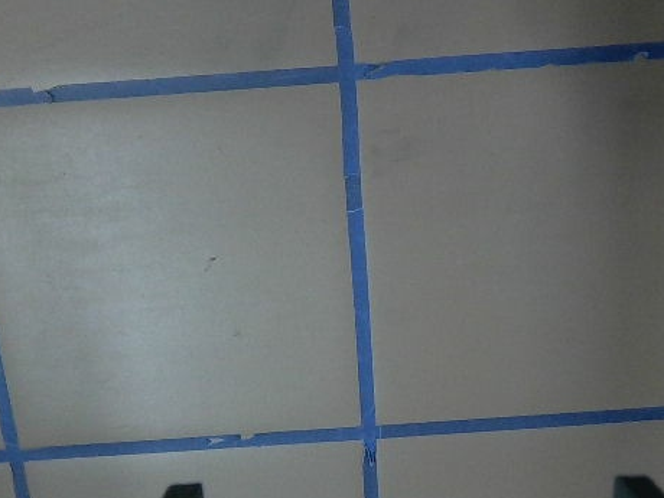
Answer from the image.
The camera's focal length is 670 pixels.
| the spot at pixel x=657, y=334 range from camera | 436 mm |
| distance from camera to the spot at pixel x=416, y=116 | 407 mm |
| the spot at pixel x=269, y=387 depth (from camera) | 452 mm |
